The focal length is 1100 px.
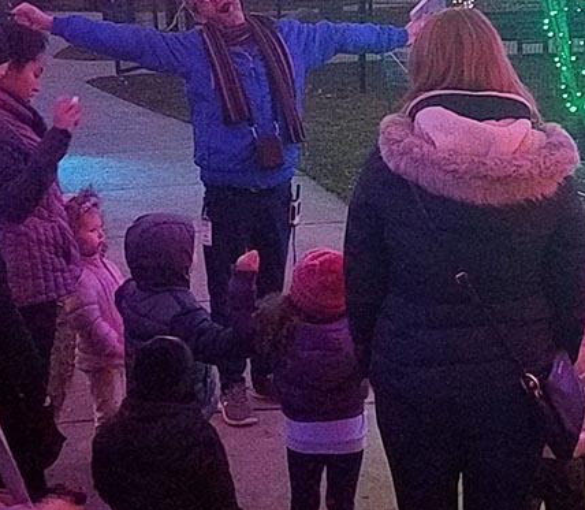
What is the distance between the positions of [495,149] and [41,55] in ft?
6.26

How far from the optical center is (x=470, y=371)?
255 centimetres

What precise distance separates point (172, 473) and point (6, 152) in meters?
1.28

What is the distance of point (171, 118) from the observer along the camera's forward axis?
41.3ft

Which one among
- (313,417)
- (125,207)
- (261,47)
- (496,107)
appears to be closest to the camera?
(496,107)

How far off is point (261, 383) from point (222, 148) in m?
1.04

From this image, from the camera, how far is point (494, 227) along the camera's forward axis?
2.49m

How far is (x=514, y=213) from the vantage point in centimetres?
249

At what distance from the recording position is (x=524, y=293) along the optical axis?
2.56 metres

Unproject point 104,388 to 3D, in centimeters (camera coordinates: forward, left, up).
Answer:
(419, 71, -50)

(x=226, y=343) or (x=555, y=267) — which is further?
(x=226, y=343)

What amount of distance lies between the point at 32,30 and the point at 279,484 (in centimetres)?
186

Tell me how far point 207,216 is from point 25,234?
3.94 feet

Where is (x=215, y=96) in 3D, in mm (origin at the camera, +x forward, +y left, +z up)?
(4362, 309, 634)

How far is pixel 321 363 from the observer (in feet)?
10.2

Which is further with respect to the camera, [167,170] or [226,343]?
[167,170]

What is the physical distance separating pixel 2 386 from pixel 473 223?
1291 mm

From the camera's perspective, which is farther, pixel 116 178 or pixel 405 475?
pixel 116 178

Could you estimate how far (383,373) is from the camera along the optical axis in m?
2.66

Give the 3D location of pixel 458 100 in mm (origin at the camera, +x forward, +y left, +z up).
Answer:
(2532, -386, 359)

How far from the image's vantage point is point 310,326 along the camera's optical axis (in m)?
3.10

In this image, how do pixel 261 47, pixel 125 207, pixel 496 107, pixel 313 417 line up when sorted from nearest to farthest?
pixel 496 107 < pixel 313 417 < pixel 261 47 < pixel 125 207

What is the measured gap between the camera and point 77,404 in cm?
480
